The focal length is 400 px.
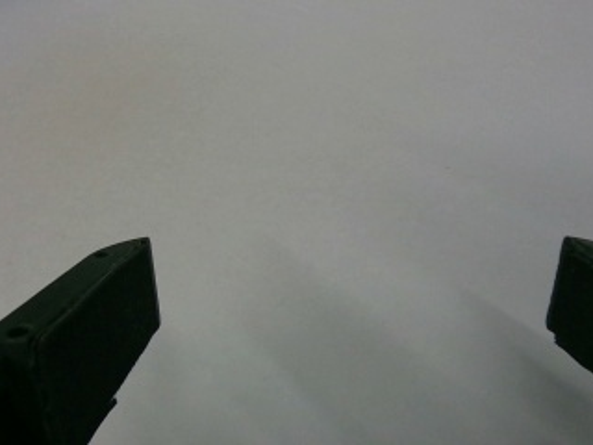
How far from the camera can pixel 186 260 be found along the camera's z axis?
14.8 cm

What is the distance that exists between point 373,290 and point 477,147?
0.236 feet

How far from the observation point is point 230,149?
17.7 centimetres

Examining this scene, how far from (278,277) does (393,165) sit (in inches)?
2.43

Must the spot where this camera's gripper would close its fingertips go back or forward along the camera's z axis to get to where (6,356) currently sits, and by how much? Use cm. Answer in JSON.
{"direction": "back", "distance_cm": 5.5}

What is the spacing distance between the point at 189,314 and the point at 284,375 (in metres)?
0.039

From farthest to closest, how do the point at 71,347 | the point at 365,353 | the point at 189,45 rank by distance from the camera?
the point at 189,45 → the point at 365,353 → the point at 71,347

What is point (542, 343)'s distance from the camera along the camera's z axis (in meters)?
0.107

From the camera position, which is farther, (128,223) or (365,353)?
(128,223)

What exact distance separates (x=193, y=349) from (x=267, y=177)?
0.071 meters

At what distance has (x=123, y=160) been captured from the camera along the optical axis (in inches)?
7.35

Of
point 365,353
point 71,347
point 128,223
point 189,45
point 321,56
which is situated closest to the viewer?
point 71,347

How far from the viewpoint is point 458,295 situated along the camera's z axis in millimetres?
120

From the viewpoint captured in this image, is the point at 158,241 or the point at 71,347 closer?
the point at 71,347

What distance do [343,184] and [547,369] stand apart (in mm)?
88

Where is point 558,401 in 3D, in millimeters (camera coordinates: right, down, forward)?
(67, 46, 99)

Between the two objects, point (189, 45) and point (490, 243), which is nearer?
point (490, 243)

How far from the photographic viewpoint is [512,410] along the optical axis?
10.0 centimetres

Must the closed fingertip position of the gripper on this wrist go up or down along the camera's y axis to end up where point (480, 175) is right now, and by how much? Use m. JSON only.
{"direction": "up", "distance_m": 0.024}

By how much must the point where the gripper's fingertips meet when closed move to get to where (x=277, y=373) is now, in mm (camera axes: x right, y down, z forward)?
(-19, 38, 6)

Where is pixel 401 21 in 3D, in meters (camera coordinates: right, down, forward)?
(0.055, -0.107, 0.210)

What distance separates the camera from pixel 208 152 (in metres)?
0.179

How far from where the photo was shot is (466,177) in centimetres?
14.4

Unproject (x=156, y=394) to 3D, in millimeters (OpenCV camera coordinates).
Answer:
(-42, 51, 121)

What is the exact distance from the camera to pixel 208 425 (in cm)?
11.3

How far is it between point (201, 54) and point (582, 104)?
18.8 cm

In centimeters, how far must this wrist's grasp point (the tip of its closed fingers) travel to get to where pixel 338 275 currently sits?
2.3
